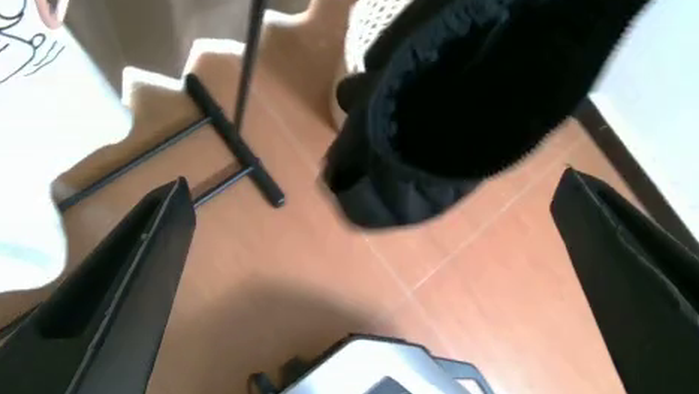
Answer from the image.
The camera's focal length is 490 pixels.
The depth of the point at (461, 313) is 131 centimetres.
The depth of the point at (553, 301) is 140 centimetres.
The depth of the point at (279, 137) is 129 centimetres.
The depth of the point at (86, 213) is 111 centimetres.
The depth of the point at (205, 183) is 121 centimetres.
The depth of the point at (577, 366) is 136 centimetres.
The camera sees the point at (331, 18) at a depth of 143 centimetres.
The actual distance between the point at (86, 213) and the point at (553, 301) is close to 125 centimetres.
